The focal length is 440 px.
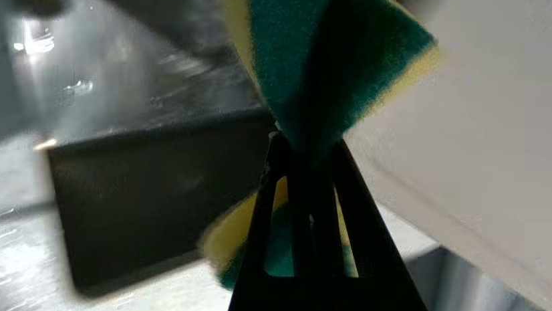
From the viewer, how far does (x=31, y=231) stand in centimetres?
21.4

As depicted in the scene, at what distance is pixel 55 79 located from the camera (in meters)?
0.203

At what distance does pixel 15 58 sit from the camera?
18.7cm

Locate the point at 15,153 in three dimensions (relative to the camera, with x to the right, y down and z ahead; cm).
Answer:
(-12.0, -0.1, 19.9)

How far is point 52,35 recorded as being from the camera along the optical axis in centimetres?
19.6

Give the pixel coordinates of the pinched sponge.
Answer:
(321, 49)

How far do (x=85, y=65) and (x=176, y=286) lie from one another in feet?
0.483

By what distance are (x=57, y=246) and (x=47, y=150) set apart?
53mm

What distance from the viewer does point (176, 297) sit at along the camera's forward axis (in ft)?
0.922

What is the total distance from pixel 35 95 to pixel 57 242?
0.077 m

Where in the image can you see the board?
(542, 149)

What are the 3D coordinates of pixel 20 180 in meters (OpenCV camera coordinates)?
(-0.121, 0.012, 0.204)

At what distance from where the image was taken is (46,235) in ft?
0.721

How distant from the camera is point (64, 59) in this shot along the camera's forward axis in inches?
7.98

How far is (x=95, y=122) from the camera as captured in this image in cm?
22.4
